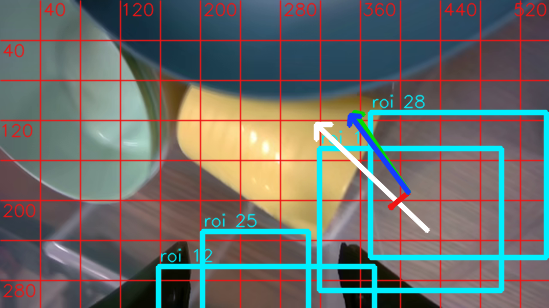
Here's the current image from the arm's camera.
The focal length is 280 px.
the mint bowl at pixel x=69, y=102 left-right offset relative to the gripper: Left by 0.15 metres.
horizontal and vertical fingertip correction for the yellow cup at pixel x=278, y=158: Right by 0.00 metres / up by 0.02 metres.
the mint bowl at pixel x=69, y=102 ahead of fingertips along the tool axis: 0.12 metres.
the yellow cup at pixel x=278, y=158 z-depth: 0.12 metres.
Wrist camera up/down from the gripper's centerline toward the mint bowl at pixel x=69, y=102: Up.
